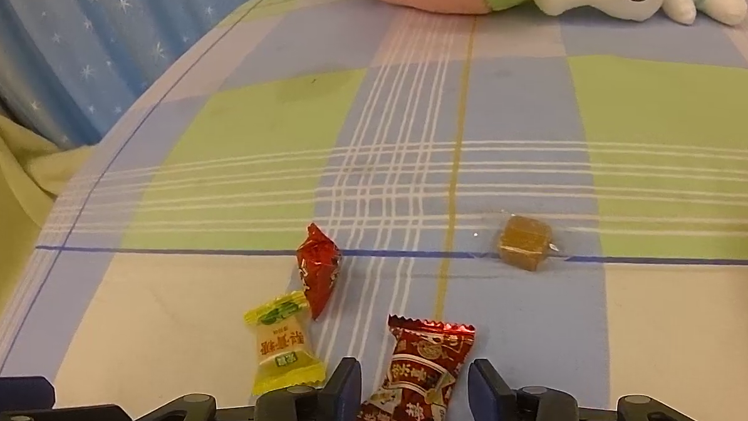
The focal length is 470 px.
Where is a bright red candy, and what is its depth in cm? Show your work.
Position in the image: (317, 269)
Endpoints: (311, 223), (328, 302)
Size in the image = √((328 - 311)² + (302 - 223)²) = 81 px
True size ≈ 3.8 cm
Distance from the camera = focal length · true size / size in the image = 470 · 3.8 / 81 = 22.0 cm
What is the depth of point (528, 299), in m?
0.19
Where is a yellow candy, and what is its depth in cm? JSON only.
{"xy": [283, 351], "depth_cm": 19.0}
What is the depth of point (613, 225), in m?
0.21
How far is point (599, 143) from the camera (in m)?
0.24
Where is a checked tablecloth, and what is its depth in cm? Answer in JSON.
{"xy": [477, 106], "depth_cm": 27.9}
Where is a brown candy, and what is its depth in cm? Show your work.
Position in the image: (524, 242)
Endpoints: (501, 232), (549, 252)
Size in the image = √((549 - 501)² + (252 - 232)²) = 52 px
True size ≈ 2.3 cm
Distance from the camera = focal length · true size / size in the image = 470 · 2.3 / 52 = 20.8 cm
